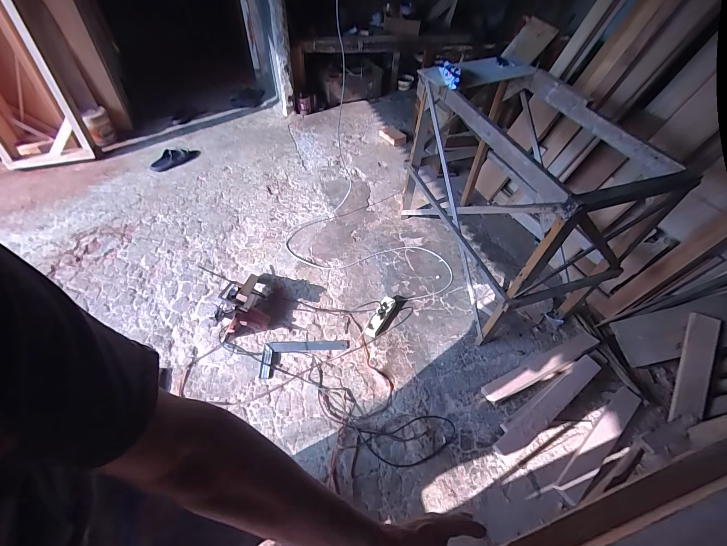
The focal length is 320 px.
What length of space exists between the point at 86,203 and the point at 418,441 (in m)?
2.199

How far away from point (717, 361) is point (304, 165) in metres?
2.321

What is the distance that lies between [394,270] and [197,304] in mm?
968

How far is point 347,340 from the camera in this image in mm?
1409

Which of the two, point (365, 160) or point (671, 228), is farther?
point (365, 160)

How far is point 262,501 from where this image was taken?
0.313 metres

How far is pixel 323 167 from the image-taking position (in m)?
2.223

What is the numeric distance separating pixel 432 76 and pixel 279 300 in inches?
45.47

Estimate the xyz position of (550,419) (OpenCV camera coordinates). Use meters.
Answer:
(0.686, 0.537, 1.184)

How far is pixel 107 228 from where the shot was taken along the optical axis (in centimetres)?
177.8

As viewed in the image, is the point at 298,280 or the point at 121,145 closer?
the point at 298,280

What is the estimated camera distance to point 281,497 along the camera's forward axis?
0.318 m

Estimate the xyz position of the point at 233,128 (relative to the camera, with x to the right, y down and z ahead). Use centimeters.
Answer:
(-102.7, -114.3, 255.0)

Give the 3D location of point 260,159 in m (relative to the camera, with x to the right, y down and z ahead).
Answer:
(-0.718, -0.788, 2.236)

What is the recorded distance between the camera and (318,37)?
2329 millimetres

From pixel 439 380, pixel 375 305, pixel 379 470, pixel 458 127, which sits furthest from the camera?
pixel 458 127

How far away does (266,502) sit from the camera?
31.3 cm

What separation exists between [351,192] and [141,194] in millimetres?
1266

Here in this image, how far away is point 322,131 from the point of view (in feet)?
8.047

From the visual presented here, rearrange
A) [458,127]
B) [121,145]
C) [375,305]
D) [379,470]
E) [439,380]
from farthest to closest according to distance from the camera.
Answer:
[121,145] → [458,127] → [375,305] → [439,380] → [379,470]

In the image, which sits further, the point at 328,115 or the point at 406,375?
the point at 328,115

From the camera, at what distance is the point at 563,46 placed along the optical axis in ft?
5.636

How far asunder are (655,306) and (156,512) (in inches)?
73.19
